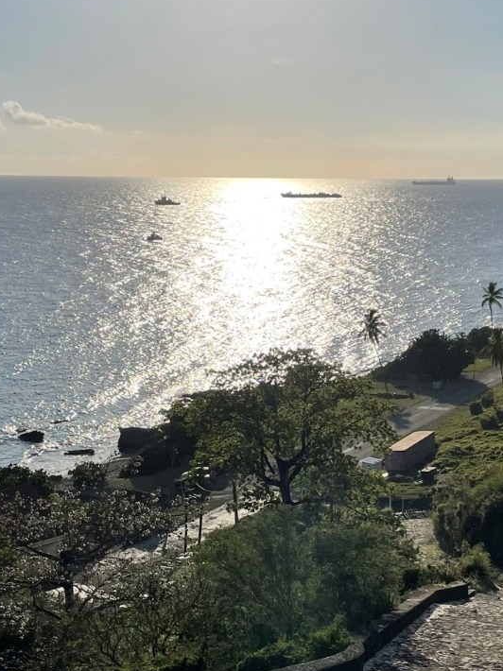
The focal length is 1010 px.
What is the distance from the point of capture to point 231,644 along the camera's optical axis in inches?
612

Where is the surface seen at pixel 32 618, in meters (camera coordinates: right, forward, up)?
(-3.81, 17.30, -4.96)

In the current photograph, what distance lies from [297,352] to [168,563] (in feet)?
41.3

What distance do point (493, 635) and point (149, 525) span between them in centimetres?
1065

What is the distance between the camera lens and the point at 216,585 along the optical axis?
56.3 ft

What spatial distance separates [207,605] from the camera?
53.4 feet

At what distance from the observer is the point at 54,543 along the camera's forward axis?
29774 mm

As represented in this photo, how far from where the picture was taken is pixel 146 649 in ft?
49.7

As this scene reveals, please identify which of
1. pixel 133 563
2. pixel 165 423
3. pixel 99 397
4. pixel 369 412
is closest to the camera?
pixel 133 563

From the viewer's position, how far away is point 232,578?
17460mm

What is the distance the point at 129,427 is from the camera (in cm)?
6807

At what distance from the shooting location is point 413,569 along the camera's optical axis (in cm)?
2155

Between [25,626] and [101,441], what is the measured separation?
51170 millimetres

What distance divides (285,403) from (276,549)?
11738mm

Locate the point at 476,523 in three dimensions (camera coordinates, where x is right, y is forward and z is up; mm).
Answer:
(6932, 30501, -5806)

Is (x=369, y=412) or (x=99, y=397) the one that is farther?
(x=99, y=397)

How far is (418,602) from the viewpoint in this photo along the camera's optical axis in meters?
18.8

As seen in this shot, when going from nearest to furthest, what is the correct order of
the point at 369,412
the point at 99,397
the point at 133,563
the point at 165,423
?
1. the point at 133,563
2. the point at 369,412
3. the point at 165,423
4. the point at 99,397

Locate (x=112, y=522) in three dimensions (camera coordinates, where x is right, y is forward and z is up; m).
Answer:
(-3.30, 23.70, -4.46)

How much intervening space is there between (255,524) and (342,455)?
10.5 metres

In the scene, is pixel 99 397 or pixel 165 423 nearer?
pixel 165 423

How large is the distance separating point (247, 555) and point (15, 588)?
161 inches

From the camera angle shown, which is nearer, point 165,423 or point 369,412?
point 369,412
